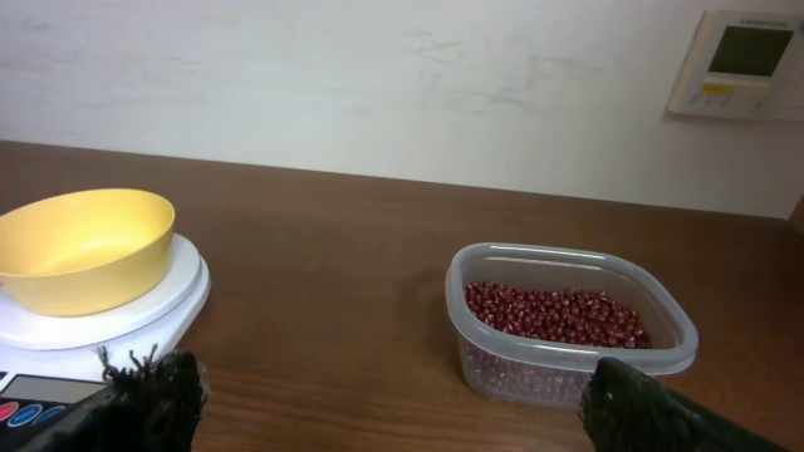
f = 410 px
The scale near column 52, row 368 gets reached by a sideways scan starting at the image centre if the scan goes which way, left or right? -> left
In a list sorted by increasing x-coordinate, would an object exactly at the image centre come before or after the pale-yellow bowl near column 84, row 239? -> after
